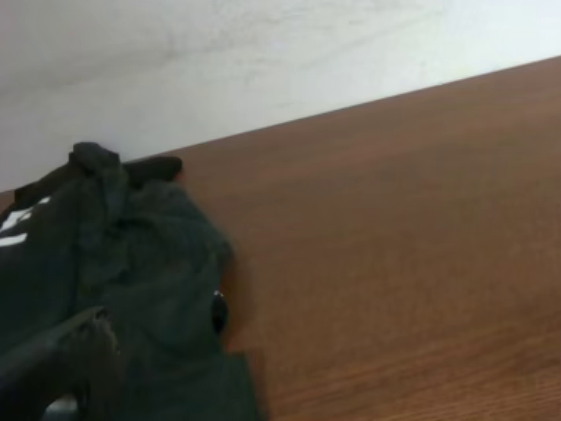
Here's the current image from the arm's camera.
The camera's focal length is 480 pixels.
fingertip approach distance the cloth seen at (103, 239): 28.2 cm.
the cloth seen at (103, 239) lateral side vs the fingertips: Left.
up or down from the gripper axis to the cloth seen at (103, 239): Down.
